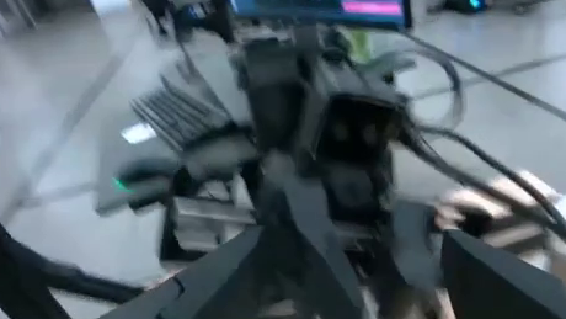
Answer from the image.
the spot at pixel (255,43) to the spot at pixel (7,31) straight line (centimeters) ... 782
how much farther the spot at pixel (255,43) is than the spot at pixel (199,250) (centimeters) ... 6
distance from camera to the spot at pixel (252,89) (centimeters) ... 27
